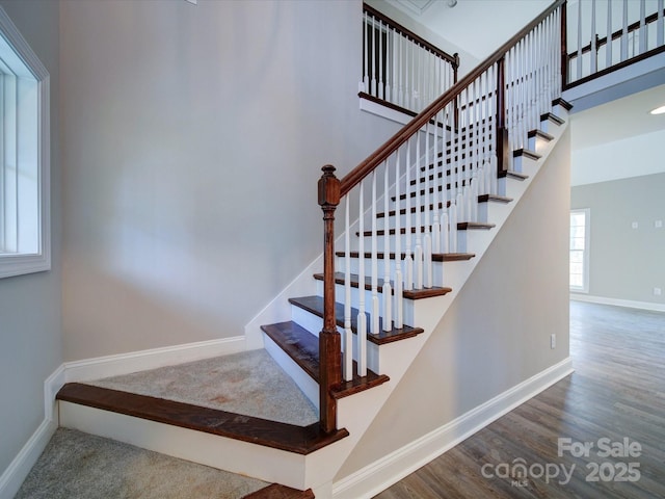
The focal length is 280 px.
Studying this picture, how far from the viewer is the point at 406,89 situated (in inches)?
123

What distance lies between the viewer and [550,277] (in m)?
2.39

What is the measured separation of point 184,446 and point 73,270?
1.23 meters

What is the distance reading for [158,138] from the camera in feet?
6.08

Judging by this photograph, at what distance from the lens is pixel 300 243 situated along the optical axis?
93.0 inches

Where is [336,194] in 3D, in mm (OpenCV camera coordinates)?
(16, -233, 1187)

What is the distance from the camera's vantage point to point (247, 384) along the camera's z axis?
5.31 ft

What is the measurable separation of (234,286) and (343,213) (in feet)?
3.80

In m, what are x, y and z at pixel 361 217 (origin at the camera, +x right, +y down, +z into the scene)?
(0.14, -0.15, 1.32)

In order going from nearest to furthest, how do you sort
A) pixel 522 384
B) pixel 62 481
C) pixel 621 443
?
1. pixel 62 481
2. pixel 621 443
3. pixel 522 384

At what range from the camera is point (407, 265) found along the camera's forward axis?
1.50 metres

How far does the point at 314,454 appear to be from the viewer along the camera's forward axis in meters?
1.13

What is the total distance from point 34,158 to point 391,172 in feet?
8.70

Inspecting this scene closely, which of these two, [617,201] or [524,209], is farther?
[617,201]

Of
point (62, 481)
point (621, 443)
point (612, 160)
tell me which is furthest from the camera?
point (612, 160)

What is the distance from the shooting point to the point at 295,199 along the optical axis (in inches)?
92.0

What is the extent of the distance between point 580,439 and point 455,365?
914 mm

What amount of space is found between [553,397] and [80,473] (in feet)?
9.84

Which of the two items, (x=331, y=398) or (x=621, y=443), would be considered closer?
(x=331, y=398)

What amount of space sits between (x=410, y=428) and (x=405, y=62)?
144 inches

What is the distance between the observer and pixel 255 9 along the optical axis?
7.12 feet

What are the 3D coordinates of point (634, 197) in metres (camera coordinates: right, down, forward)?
(5.80, -1.01, 5.33)

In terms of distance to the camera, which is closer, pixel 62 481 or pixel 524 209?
pixel 62 481
